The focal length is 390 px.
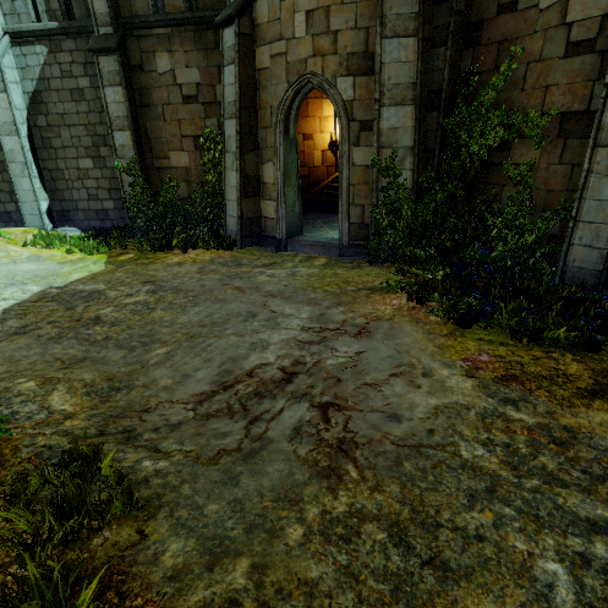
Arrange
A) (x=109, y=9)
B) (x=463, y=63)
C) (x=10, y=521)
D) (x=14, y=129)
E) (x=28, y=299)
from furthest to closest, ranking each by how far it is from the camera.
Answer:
(x=14, y=129)
(x=109, y=9)
(x=463, y=63)
(x=28, y=299)
(x=10, y=521)

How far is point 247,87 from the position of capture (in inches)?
393

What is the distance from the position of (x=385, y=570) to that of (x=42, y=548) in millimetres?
2129

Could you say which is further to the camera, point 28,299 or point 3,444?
point 28,299

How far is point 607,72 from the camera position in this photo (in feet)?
19.3

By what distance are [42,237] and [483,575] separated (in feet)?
45.3

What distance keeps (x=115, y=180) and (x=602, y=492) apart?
1418 centimetres

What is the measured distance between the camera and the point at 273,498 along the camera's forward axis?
9.62 feet

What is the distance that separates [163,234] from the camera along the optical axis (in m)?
11.8

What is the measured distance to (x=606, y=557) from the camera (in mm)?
2397

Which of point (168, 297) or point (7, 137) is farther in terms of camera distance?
point (7, 137)

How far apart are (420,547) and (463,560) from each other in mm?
278

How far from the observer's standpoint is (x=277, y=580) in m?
2.20

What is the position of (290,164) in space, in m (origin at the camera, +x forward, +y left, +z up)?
(10.23, 0.32, 3.54)

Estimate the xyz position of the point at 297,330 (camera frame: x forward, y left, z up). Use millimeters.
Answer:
(5808, 78, -415)

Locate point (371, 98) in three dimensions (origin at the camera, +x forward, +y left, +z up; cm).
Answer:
(864, -148, 444)

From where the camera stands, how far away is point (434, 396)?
13.4 ft

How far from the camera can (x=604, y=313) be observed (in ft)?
17.9

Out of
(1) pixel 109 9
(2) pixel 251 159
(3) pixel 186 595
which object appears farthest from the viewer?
(1) pixel 109 9

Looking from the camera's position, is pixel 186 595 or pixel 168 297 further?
pixel 168 297

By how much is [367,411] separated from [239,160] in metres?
8.18

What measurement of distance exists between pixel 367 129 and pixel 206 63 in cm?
582

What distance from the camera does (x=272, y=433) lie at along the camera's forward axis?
3698mm
